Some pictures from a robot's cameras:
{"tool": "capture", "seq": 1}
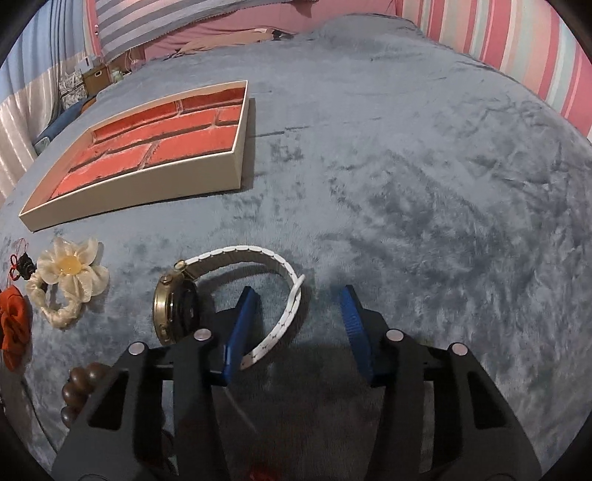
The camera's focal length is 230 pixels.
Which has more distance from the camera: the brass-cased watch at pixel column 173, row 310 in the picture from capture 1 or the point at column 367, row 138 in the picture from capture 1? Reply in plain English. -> The point at column 367, row 138 in the picture from capture 1.
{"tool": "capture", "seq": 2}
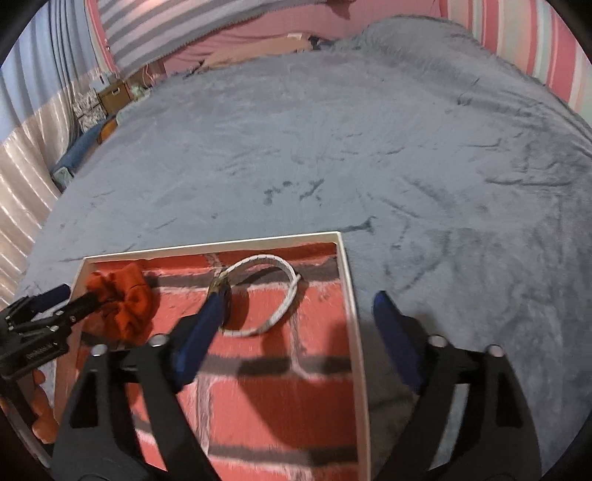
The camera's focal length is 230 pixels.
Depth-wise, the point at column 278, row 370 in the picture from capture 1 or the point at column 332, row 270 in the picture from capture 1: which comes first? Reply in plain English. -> It looks like the point at column 278, row 370 in the picture from capture 1 is nearer.
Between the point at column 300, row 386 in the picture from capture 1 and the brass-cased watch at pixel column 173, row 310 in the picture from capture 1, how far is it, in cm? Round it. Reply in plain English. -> The distance is about 7 centimeters.
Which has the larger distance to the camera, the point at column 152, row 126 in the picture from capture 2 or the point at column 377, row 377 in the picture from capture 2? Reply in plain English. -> The point at column 152, row 126 in the picture from capture 2 lies farther out.
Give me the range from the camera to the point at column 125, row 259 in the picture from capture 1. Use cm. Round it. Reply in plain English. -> Roughly 14 centimeters.
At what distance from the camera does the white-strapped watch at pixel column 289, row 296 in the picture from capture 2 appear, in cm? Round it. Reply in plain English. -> It's about 17 centimeters away.
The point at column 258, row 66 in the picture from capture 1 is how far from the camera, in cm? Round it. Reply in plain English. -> It's 49 centimeters away.
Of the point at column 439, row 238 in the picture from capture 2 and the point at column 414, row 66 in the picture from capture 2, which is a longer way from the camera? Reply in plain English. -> The point at column 414, row 66 in the picture from capture 2 lies farther out.
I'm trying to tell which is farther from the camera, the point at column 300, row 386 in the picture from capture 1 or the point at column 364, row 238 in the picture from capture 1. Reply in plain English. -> The point at column 364, row 238 in the picture from capture 1, it's more distant.
